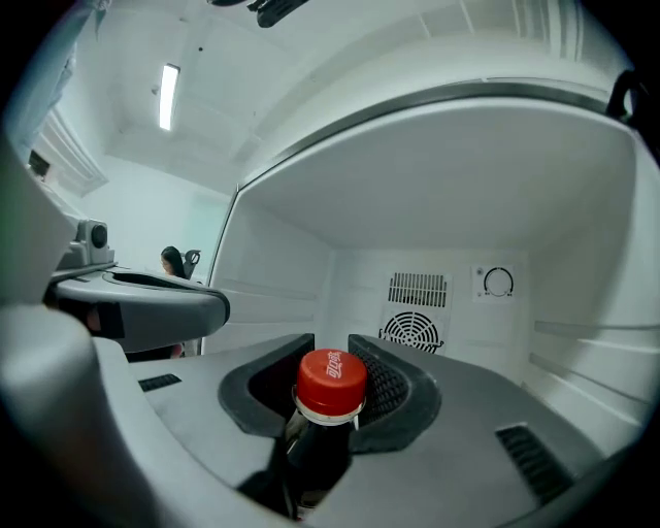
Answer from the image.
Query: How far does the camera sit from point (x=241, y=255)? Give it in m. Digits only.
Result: 0.184
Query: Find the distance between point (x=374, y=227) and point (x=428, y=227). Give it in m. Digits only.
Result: 0.063
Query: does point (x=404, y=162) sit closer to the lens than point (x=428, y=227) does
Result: yes
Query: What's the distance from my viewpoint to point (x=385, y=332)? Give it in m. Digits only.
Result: 0.230
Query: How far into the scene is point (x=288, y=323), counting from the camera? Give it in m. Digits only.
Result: 0.246
